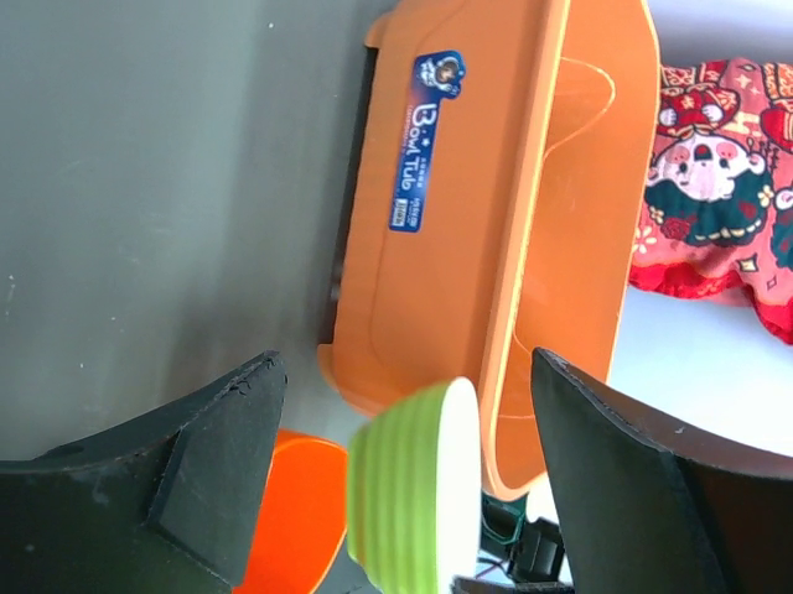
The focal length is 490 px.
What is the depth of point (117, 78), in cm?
24.4
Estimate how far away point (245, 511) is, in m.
0.113
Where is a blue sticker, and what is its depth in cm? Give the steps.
Location: (439, 73)
Opposite edges: (413, 231), (442, 53)
Size in the image = sqrt((442 - 413)^2 + (231 - 53)^2) = 180 px
Actual size ≈ 11.8 cm
Distance from the camera = focal length * actual size / size in the image = 490 * 11.8 / 180 = 32.1 cm
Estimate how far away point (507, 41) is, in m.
0.283
